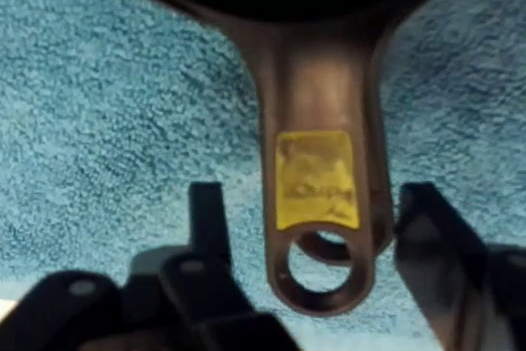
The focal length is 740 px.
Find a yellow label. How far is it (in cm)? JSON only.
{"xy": [316, 196], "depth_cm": 15.0}
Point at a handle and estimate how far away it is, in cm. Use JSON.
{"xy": [311, 63], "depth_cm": 14.0}
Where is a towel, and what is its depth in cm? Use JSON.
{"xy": [3, 106], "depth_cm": 19.8}
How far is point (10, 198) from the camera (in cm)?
22.1
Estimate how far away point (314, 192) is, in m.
0.150
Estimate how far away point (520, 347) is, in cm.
9.6
